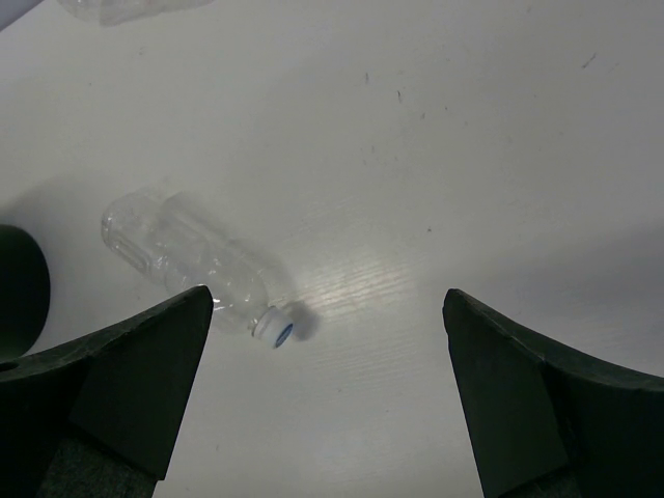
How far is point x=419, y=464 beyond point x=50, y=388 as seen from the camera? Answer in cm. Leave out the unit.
26.1
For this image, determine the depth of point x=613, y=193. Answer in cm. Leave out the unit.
29.6
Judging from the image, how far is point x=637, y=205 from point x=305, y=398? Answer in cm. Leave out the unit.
30.7
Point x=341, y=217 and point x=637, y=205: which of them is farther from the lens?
point x=341, y=217
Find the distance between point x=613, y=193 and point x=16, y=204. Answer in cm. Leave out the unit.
64.8
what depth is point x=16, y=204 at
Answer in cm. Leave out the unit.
50.9
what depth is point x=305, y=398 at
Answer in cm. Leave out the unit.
36.7
